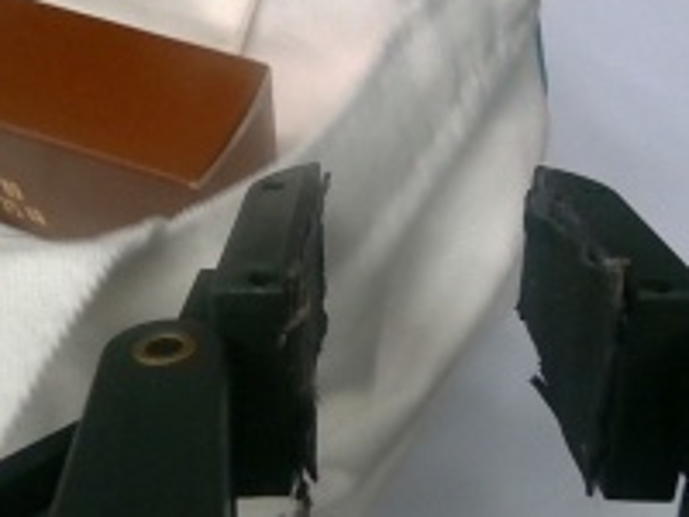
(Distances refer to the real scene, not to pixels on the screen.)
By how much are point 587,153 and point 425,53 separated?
0.511 ft

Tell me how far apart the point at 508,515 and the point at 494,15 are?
5.37 inches

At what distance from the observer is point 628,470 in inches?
3.20

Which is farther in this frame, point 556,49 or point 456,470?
point 556,49

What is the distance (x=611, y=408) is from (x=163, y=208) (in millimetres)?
141

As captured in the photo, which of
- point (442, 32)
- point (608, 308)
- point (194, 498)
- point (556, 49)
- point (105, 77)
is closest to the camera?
point (194, 498)

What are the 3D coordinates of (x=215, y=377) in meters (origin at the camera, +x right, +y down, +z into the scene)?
(-0.011, 0.010, 0.067)

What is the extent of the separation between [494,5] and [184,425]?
4.90 inches

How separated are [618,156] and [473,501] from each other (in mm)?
142

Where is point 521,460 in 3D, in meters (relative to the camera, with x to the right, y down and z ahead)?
(0.051, 0.058, 0.222)

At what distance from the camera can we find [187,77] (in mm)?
204

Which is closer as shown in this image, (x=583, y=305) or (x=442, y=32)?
(x=583, y=305)

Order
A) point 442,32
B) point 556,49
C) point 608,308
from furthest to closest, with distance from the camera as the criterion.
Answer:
point 556,49 → point 442,32 → point 608,308

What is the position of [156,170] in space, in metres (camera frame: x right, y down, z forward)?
(-0.047, -0.022, 0.186)

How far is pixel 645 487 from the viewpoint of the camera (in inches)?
3.22

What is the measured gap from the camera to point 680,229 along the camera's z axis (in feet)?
0.874

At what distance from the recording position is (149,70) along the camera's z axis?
0.671 feet

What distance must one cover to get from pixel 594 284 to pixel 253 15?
0.731 feet

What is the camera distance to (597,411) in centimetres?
8.1

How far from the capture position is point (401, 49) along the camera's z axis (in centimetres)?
14.3

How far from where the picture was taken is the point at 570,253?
8.8 cm

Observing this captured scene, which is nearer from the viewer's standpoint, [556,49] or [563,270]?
[563,270]

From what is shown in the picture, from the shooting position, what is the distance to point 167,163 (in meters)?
0.188
